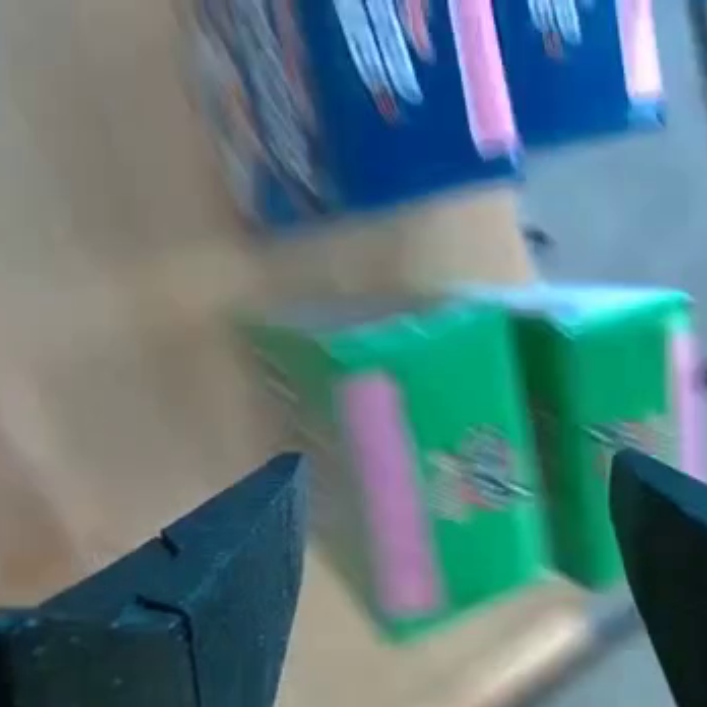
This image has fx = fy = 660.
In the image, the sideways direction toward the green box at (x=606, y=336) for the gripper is right.
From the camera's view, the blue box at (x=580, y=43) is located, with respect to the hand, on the right.
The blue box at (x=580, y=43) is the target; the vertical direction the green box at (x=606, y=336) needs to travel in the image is up.
